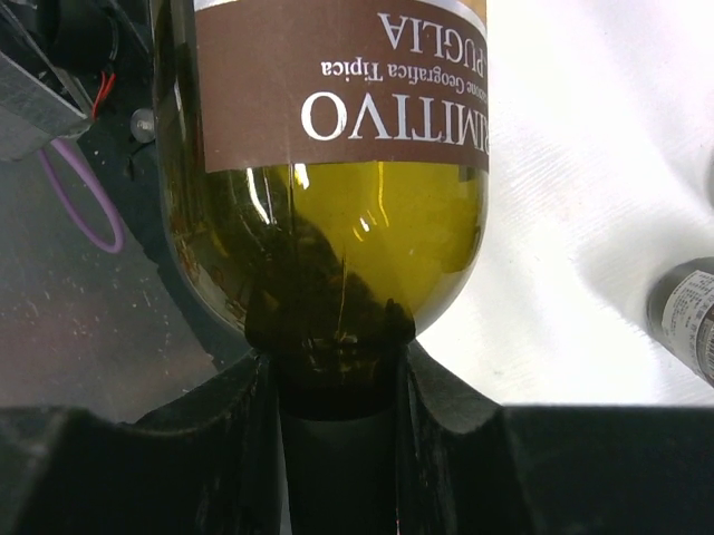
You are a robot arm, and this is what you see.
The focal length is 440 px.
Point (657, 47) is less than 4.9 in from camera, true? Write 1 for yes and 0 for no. 0
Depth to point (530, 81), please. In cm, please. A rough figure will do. 31 cm
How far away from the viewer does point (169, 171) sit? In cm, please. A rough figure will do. 10 cm
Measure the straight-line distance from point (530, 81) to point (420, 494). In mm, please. 305 mm
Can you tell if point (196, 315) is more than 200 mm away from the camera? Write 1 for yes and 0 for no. 1
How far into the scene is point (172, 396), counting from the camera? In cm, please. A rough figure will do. 44 cm
